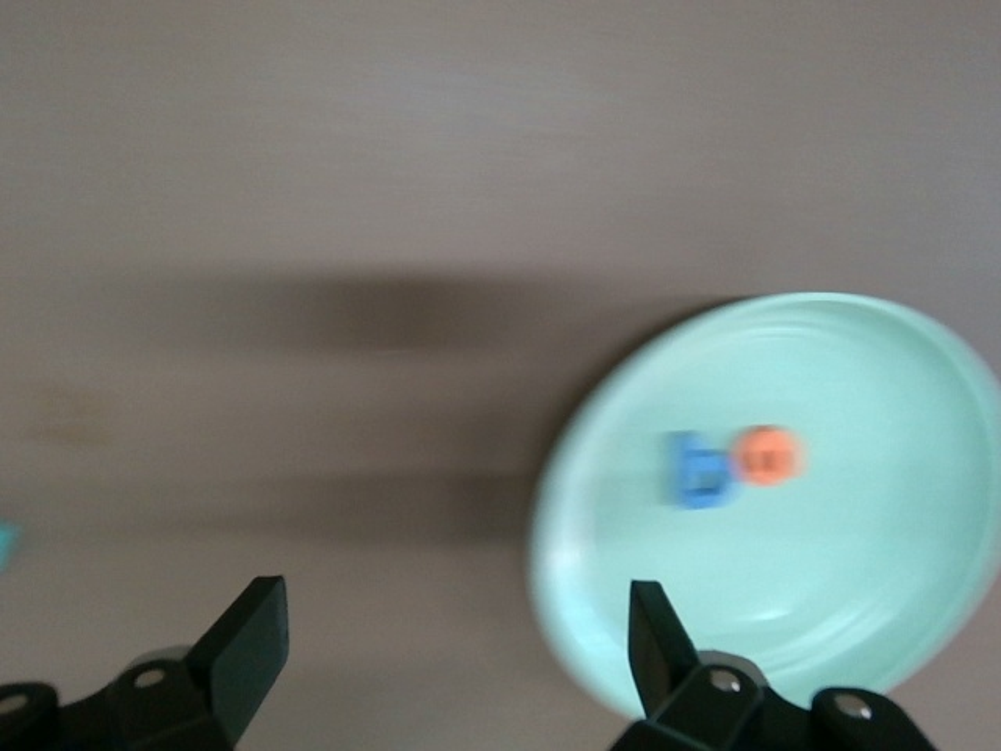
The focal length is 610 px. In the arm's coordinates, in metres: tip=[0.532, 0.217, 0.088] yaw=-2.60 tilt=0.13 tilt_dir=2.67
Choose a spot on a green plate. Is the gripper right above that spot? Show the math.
Green plate: pixel (835, 574)
Spot straight below the gripper: (460, 473)
Offset right in the image ≈ 0.167 m
Offset up in the image ≈ -0.055 m
Image right, in the arm's axes = (cos(yaw), sin(yaw)) = (cos(-2.60), sin(-2.60)) = (-0.857, -0.516)
Image up, in the arm's axes = (-sin(yaw), cos(yaw)) = (0.516, -0.857)
Move = offset right × image right + offset up × image up = 0.167 × (-0.857, -0.516) + (-0.055) × (0.516, -0.857) = (-0.171, -0.039) m
Goal = tip + move = (0.532, 0.217) + (-0.171, -0.039) = (0.361, 0.178) m
Distance to move = √((-0.171)² + (-0.039)²) = 0.175 m
Lined up (within 0.02 m)? 0.175 ≥ 0.02, so no
